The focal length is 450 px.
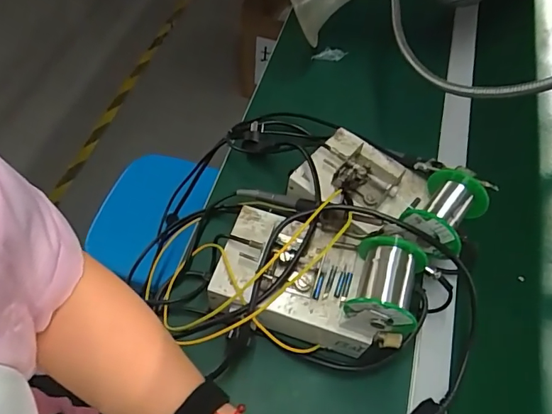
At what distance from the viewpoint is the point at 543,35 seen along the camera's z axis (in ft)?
3.427

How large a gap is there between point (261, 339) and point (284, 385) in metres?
0.056

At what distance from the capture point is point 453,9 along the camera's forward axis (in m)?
0.754

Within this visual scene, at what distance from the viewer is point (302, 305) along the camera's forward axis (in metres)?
0.472

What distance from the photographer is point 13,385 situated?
0.722 ft

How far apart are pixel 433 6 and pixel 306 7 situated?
221 millimetres

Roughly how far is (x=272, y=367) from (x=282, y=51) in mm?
502

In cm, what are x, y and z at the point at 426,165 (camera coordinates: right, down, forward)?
(18.1, -5.0, 54.2)

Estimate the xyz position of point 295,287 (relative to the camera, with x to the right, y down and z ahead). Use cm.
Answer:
(2.1, 8.5, 47.7)

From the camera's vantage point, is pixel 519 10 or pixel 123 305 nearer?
pixel 123 305

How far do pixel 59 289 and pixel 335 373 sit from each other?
324 millimetres

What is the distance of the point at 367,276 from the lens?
442 mm

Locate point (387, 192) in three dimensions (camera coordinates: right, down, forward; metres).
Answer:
(0.134, -0.017, 0.538)

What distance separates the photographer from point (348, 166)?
55.4 centimetres

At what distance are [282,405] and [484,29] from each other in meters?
1.185

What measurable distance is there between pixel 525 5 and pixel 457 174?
3.392ft

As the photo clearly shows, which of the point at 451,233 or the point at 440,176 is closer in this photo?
the point at 451,233

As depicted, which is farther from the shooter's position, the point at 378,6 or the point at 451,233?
the point at 378,6

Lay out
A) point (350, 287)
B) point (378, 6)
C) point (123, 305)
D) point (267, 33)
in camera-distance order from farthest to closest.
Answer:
point (267, 33) → point (378, 6) → point (350, 287) → point (123, 305)

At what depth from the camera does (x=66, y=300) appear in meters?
0.308

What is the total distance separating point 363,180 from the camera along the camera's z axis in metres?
0.548

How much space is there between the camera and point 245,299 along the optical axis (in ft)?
1.543

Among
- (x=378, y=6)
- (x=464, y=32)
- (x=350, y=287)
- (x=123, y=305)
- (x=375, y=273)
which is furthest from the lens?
(x=464, y=32)
